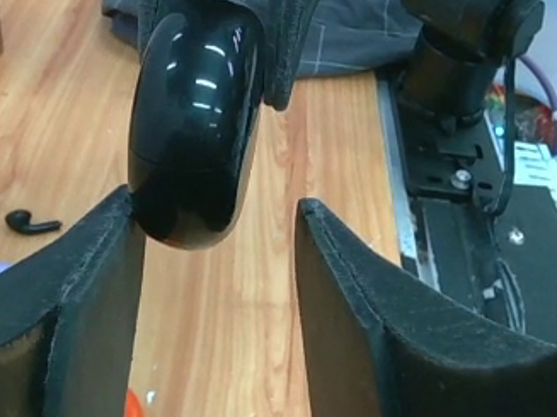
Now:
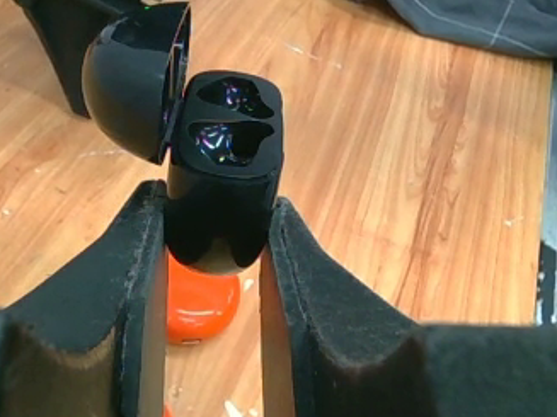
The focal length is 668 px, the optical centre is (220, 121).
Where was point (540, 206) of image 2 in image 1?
[393, 219]
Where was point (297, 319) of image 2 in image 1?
on the gripper
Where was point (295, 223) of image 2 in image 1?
on the gripper
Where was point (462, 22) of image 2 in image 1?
hidden
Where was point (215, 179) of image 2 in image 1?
moved
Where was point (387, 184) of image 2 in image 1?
[254, 246]
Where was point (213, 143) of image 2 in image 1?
moved
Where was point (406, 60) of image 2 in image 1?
hidden
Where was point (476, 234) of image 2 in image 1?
hidden
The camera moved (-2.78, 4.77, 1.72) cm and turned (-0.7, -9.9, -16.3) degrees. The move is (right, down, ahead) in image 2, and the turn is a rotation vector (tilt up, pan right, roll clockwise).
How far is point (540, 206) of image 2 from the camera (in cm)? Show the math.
Match in image 1: (393, 219)
Lens distortion: small
Without the rotation = (393, 219) rotated by (0.7, 9.9, 16.3) degrees = (485, 280)
Disparity in y = 280 − 206 = 74 px
Pixels from centre = 280 − 121 = 159 px
Depth = (focal length × move down − pixels from centre × move ahead) / disparity = (668 × 4.77 − 159 × 1.72) / 74 = (3186.36 − 273.48) / 74 = 2912.88 / 74 = 39.4 cm
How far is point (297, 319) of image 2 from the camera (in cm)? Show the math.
Match in image 1: it moves with the camera, so can't triangulate
Estimated depth ≈ 7.8 cm
